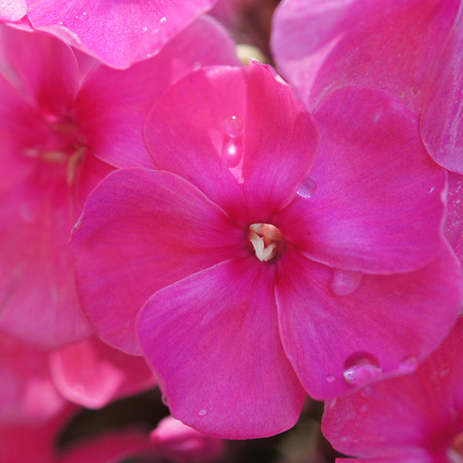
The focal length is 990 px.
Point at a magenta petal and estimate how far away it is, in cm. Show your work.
Pixel: (143, 245)
Endpoints: (83, 309), (196, 188)
Apparent span = √((196 - 83)² + (309 - 188)²) = 166 px
Real span ≈ 1.2 cm
Distance = focal length × real span / apparent span = 990 × 1.2 / 166 = 7.2 cm
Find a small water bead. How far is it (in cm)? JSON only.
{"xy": [361, 369], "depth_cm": 6.9}
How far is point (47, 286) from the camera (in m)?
0.085
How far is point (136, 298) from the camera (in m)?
0.075
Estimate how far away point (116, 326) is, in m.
0.075
